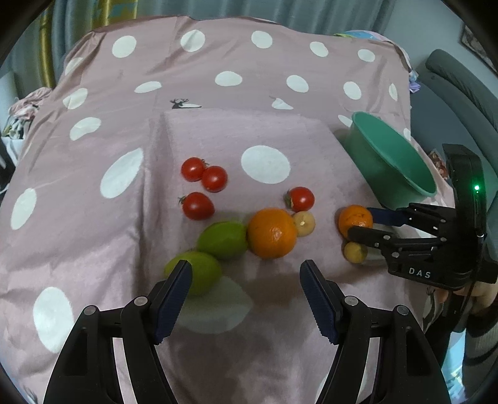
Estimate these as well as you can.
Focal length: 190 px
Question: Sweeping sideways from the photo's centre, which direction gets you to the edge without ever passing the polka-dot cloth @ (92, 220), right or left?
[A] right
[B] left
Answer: [A] right

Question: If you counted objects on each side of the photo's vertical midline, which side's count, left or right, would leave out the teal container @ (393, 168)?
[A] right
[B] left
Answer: [B] left

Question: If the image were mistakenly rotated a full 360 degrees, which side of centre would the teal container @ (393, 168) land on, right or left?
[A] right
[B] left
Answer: [A] right

